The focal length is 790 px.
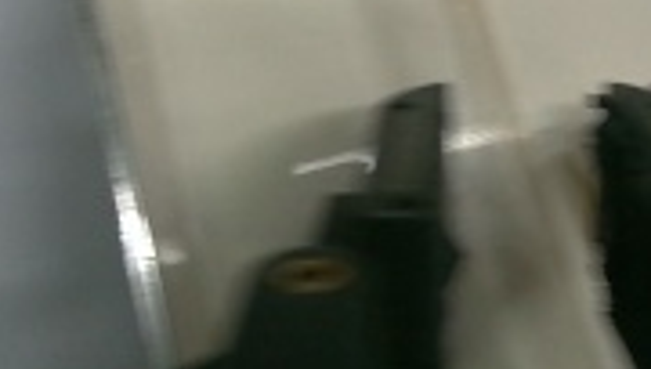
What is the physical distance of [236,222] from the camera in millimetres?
109

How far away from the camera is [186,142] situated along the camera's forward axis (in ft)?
0.369

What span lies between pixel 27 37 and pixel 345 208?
6.4 cm

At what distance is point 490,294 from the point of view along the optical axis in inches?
4.42

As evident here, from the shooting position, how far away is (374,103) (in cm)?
12.1

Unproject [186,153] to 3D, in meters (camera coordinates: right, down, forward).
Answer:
(-0.018, -0.004, 0.112)

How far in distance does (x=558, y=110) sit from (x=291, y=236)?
5.1cm

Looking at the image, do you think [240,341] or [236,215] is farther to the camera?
[236,215]

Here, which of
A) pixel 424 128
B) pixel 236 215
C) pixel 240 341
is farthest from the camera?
pixel 236 215

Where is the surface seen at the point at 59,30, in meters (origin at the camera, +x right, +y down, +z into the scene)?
(-0.037, -0.022, 0.117)

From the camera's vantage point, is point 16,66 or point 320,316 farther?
point 16,66

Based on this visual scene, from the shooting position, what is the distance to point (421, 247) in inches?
2.80

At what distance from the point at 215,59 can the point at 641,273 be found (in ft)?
0.227

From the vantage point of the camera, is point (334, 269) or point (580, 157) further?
point (580, 157)

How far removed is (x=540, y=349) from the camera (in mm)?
111

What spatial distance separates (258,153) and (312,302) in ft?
0.170

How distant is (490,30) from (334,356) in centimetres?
8.8

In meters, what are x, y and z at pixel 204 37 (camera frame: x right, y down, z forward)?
(-0.018, -0.022, 0.120)

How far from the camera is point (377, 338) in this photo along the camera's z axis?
6.6 centimetres

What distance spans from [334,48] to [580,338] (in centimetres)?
5.8

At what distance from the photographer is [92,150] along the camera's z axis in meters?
0.111

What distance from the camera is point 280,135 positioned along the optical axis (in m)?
0.116

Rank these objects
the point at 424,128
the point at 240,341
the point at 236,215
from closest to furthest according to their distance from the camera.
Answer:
the point at 240,341, the point at 424,128, the point at 236,215
